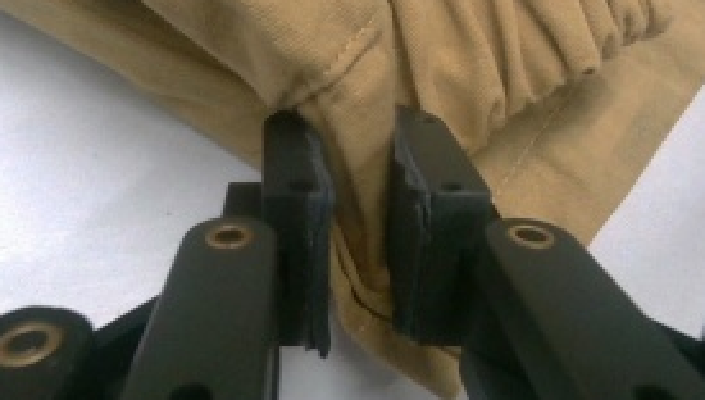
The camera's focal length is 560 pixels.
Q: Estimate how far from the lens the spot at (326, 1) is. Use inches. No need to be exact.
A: 3 inches
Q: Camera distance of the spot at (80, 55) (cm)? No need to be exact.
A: 11 centimeters
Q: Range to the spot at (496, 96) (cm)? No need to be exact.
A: 9 centimeters
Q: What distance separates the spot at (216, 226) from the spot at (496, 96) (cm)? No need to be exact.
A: 5 centimeters
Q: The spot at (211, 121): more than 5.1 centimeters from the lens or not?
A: yes
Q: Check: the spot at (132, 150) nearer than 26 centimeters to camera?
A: yes
